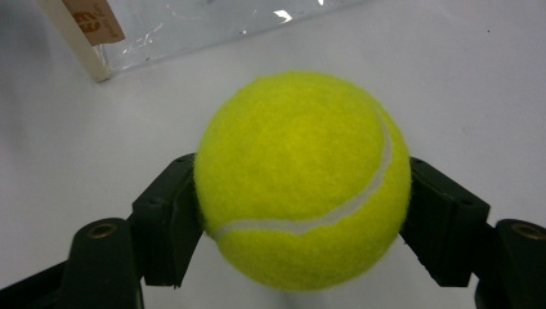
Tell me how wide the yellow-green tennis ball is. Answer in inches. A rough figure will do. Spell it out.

two inches

